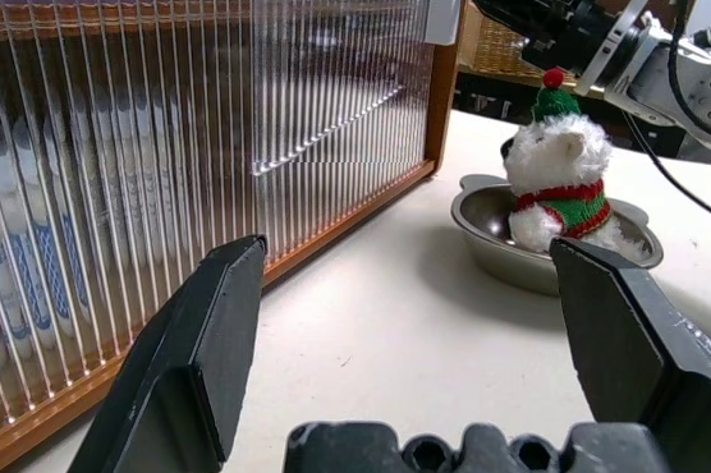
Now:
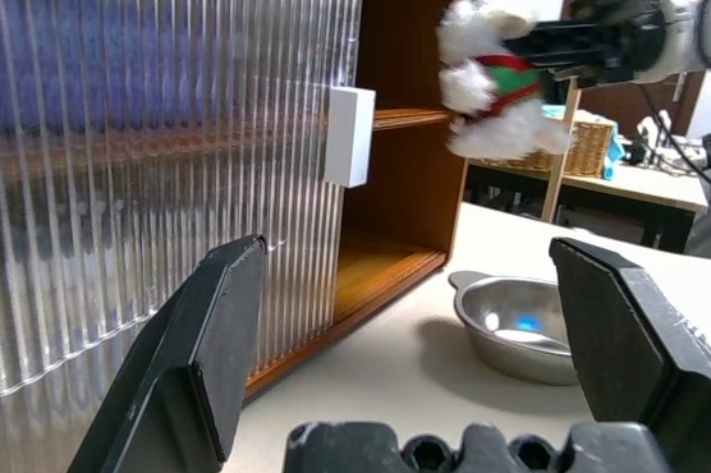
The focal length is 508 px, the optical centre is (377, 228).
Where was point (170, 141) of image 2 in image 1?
[110, 8]
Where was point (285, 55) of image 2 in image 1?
out of view
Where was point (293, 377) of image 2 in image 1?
[280, 290]
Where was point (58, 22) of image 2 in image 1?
out of view
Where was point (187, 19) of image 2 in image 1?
out of view
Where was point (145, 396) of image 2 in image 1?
on the gripper
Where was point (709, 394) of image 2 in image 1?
on the gripper
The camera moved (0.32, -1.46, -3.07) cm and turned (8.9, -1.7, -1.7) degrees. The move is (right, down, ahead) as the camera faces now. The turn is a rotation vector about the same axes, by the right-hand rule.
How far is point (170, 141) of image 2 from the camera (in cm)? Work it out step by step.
In image 1: (110, 8)
Lens distortion: small
With the camera's turn undone = (110, 8) rotated by (-8.9, 1.7, 1.7) degrees = (147, 92)
Disparity in y = 92 - 141 = -49 px
Pixels from centre = 92 - 228 = -136 px
Depth = (focal length × move down - pixels from centre × move ahead) / disparity = (508 × (-1.46) - (-136) × (-3.07)) / (-49) = (-741.68 - 417.52) / (-49) = -1159.2 / (-49) = 23.7 cm
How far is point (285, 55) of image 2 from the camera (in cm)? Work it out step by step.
In image 1: out of view, so can't triangulate
Estimated depth ≈ 28.1 cm
